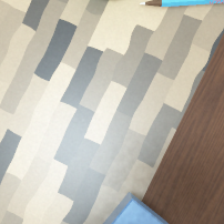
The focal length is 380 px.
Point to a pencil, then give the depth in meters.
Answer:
[198, 0], 0.371 meters

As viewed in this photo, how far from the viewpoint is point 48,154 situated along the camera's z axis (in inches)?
14.26

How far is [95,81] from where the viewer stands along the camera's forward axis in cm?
37.1

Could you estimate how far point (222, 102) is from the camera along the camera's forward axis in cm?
36.8

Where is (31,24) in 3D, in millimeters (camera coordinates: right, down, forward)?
(-80, -86, 378)

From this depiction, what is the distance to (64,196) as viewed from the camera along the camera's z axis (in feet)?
1.171

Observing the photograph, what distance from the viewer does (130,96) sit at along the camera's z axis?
369 millimetres

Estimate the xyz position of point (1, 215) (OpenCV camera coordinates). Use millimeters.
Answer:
(-107, 101, 355)

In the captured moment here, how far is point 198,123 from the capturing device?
1.198 ft

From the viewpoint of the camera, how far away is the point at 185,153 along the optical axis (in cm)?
36.2

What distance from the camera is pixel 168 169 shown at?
36.0 centimetres
